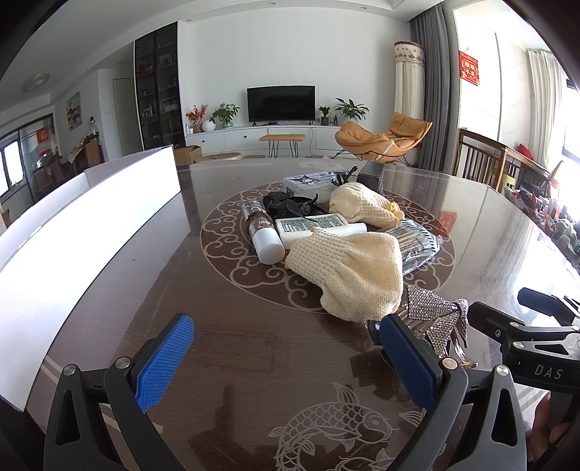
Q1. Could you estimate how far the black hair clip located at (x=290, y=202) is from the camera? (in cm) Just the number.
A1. 27.5

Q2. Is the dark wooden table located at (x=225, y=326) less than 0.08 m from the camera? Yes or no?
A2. No.

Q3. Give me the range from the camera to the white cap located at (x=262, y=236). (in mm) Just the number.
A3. 224

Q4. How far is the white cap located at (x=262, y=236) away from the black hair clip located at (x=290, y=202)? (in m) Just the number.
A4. 0.075

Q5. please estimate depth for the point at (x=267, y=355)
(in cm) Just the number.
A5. 14.8

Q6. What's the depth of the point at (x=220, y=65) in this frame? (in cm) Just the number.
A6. 214.7

